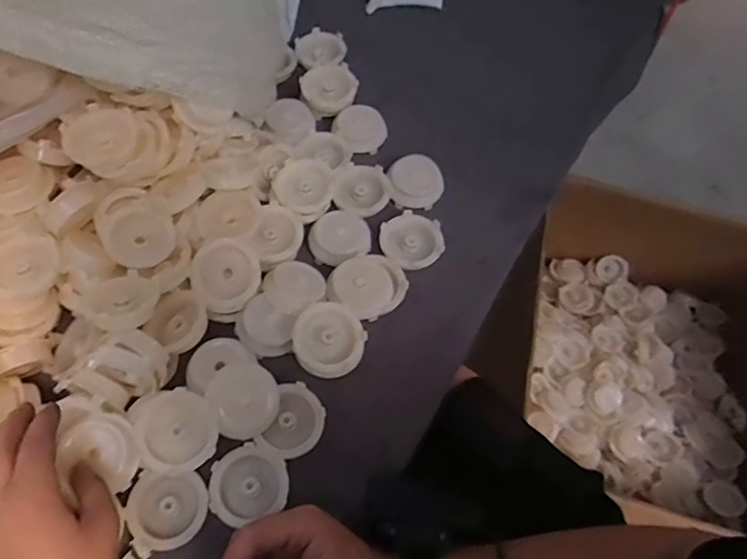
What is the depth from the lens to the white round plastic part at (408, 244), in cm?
47.7
